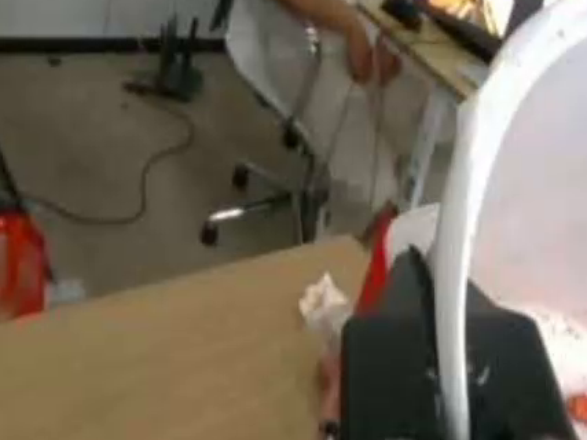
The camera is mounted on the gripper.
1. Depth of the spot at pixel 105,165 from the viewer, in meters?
2.50
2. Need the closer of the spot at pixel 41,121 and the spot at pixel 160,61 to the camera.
spot at pixel 41,121
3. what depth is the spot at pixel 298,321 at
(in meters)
0.79
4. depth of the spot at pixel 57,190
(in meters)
2.34
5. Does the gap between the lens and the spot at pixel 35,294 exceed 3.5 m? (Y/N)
N
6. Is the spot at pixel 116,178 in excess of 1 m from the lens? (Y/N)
Y
